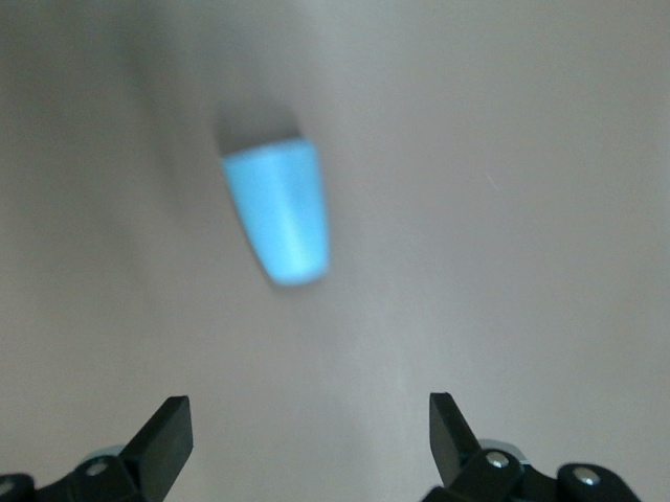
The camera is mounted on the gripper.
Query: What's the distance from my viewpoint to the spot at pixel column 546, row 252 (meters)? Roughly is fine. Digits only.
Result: 0.41
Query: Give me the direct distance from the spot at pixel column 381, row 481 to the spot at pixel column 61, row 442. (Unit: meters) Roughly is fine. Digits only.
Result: 0.32
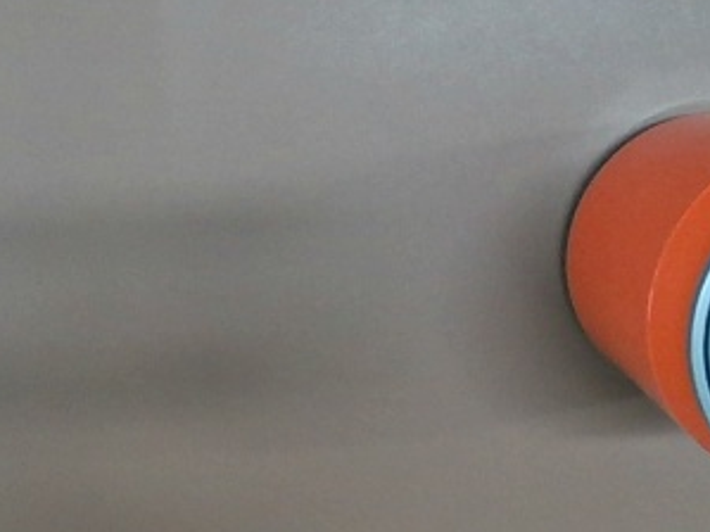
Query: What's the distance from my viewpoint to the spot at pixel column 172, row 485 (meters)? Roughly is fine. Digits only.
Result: 0.64
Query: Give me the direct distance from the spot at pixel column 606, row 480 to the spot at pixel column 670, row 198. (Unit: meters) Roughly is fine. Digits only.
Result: 0.25
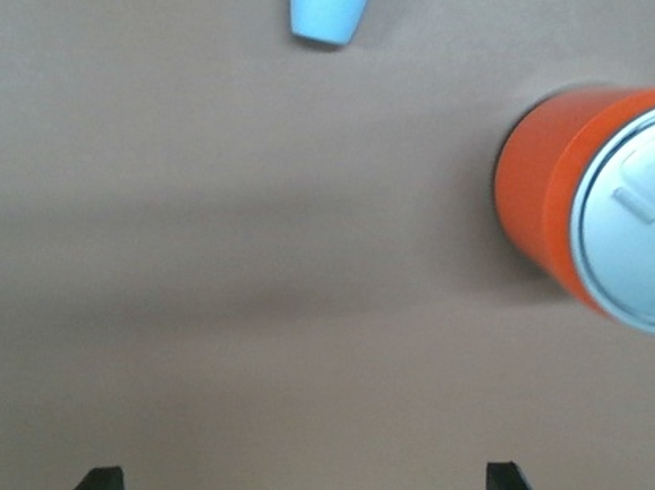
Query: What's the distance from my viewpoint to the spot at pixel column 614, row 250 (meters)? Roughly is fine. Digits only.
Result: 0.42
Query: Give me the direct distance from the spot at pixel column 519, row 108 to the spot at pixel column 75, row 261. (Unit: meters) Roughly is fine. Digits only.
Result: 0.48
